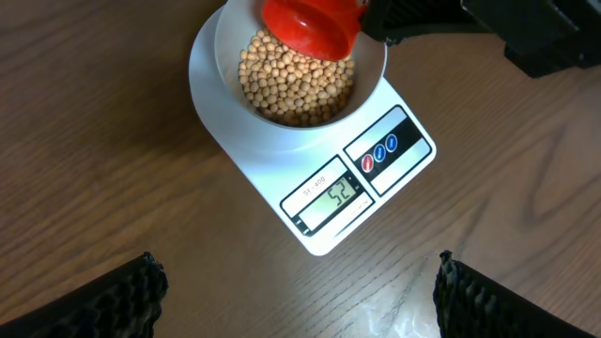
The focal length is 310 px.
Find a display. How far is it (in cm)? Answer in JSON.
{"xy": [339, 193], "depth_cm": 26.7}
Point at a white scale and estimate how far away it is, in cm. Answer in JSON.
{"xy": [326, 172], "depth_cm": 26.5}
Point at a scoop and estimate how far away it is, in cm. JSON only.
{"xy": [315, 24], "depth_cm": 20.2}
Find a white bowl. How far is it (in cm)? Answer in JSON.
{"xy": [240, 22], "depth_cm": 22.8}
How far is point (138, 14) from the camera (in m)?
0.288
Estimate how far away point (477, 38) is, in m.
0.312
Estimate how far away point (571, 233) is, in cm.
29.8
